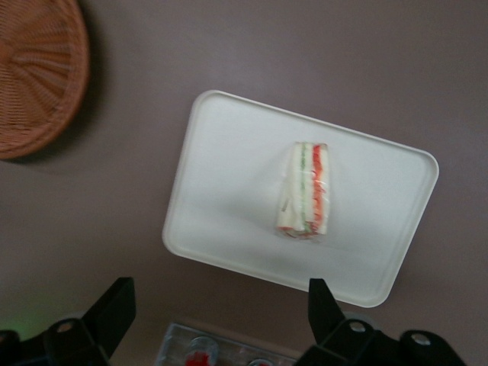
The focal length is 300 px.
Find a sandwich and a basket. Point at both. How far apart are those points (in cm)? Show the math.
Sandwich: pixel (305, 191), depth ≈ 42.8 cm
Basket: pixel (38, 77), depth ≈ 42.7 cm
Gap across the image ≈ 42.1 cm
Depth gap = 42.8 - 42.7 = 0.1 cm
Distance = √(gap across the image² + depth gap²) = √(42.1² + 0.1²) = 42.1 cm
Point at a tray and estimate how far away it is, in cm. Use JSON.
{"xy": [221, 206], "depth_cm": 46.6}
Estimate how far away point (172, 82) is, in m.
0.437
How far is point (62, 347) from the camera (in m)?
0.093
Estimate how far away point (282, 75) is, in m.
0.428
